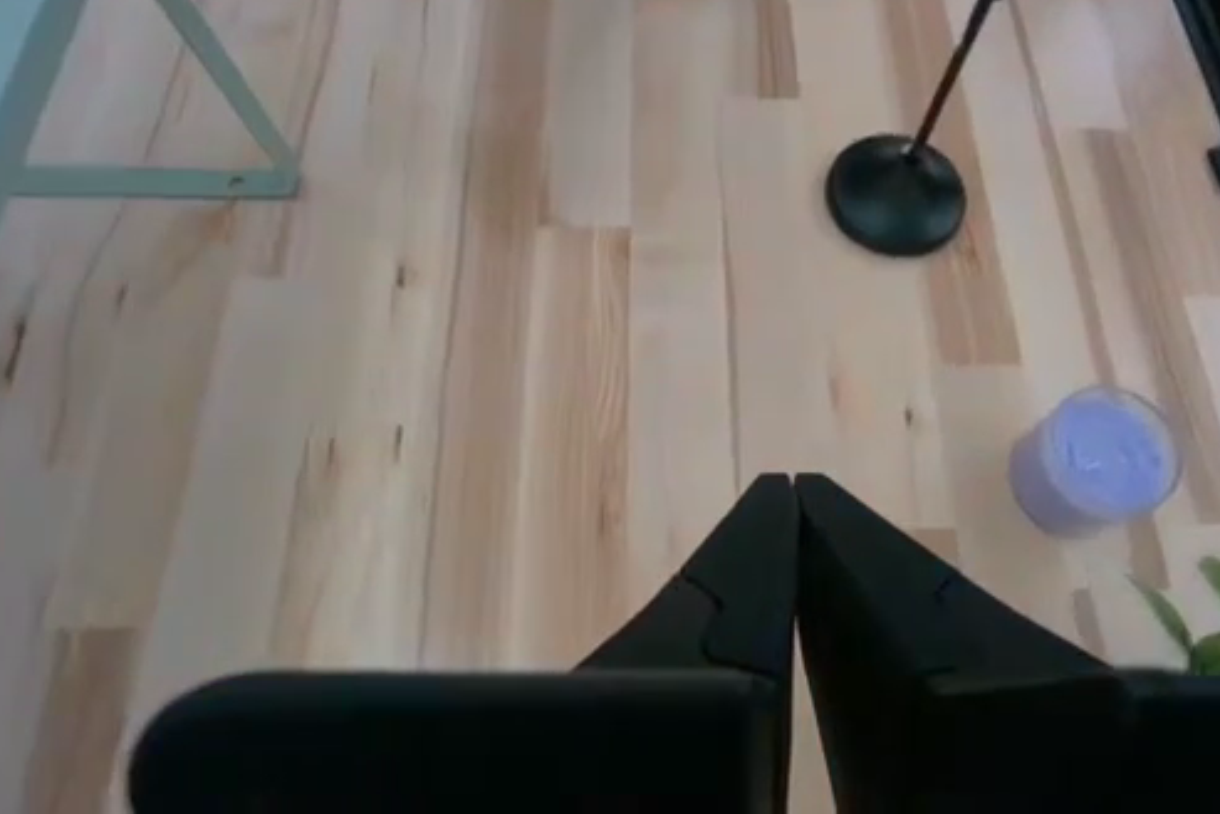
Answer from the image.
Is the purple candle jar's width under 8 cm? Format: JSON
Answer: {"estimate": true}
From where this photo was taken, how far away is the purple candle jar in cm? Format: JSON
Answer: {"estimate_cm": 31.0}
